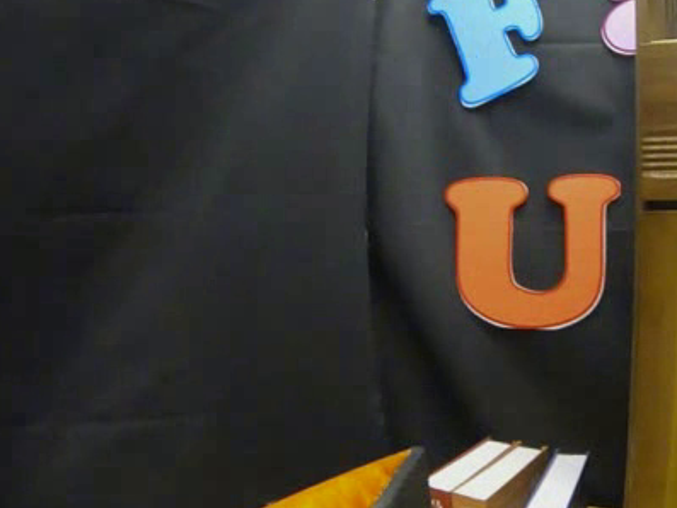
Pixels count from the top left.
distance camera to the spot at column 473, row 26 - 0.98 meters
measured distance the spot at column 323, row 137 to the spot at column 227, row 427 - 0.59 meters
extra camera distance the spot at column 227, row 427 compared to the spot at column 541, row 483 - 0.36 meters
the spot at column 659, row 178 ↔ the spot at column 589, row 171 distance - 0.51 meters
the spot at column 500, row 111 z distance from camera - 0.94 meters
